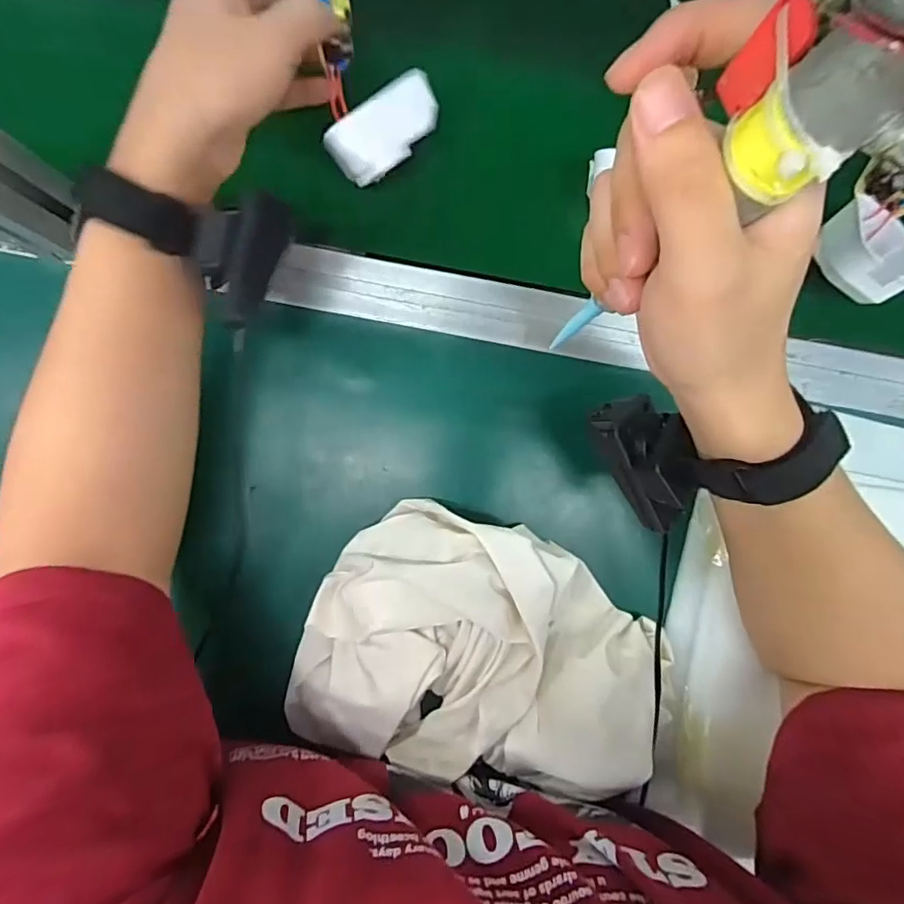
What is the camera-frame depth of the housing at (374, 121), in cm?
33.2
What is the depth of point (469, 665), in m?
0.316
